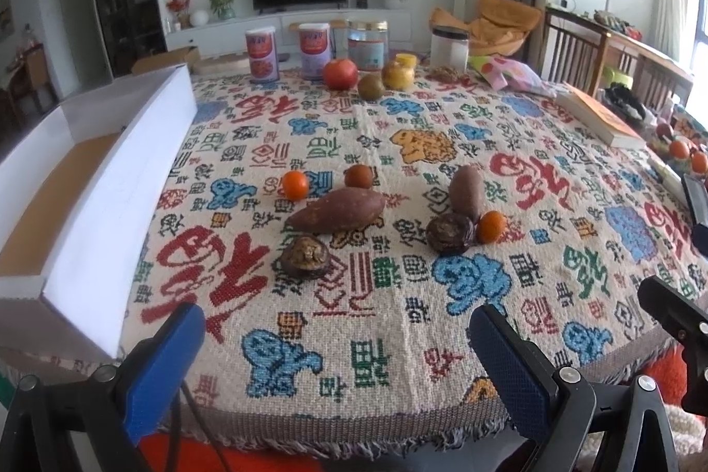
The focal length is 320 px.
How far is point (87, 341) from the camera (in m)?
0.18
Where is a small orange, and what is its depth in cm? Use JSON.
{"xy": [493, 223], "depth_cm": 27.6}
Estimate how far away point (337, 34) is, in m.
2.50
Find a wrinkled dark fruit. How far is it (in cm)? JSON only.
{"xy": [449, 232], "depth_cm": 27.5}
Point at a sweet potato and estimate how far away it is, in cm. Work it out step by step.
Pixel: (346, 209)
Opposite edges: (289, 216), (384, 204)
Apparent span = √((384 - 289)² + (216 - 204)²) = 96 px
Real span ≈ 9.1 cm
Distance = focal length × real span / apparent span = 320 × 9.1 / 96 = 30.3 cm
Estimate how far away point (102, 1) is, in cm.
210.4
